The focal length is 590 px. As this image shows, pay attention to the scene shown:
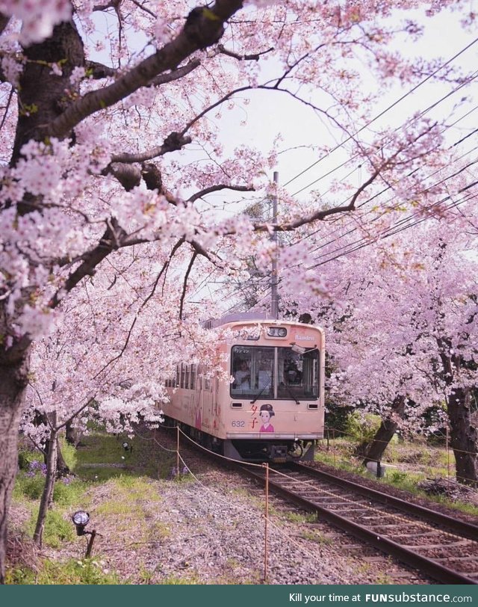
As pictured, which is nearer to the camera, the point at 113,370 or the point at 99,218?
the point at 99,218

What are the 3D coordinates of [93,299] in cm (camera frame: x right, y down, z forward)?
(-193, -5, 789)

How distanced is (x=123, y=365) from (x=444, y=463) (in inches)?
454

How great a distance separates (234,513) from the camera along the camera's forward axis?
307 inches

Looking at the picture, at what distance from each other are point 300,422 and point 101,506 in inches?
171

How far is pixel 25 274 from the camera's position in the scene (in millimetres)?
2850

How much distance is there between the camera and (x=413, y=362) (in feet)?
38.8

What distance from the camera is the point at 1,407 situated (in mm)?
3852

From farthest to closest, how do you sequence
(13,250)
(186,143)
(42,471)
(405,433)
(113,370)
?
1. (405,433)
2. (42,471)
3. (113,370)
4. (186,143)
5. (13,250)

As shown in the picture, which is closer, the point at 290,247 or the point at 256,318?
the point at 290,247

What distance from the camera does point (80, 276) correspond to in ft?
12.5

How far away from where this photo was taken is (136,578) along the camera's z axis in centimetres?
531

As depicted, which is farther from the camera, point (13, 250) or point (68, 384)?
point (68, 384)

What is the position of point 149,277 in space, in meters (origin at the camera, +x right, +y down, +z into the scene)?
(-1.39, -0.40, 9.24)

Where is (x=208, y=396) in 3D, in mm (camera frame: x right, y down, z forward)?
(-639, 1916, 12234)

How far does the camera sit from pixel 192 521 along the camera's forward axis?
738cm

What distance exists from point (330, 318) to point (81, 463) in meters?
8.20

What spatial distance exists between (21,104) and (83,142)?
1.64 feet

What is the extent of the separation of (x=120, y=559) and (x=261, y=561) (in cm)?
142

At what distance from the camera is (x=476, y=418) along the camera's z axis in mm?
12109

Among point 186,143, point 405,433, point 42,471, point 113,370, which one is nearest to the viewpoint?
point 186,143

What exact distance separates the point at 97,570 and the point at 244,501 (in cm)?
355

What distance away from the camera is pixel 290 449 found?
1219cm
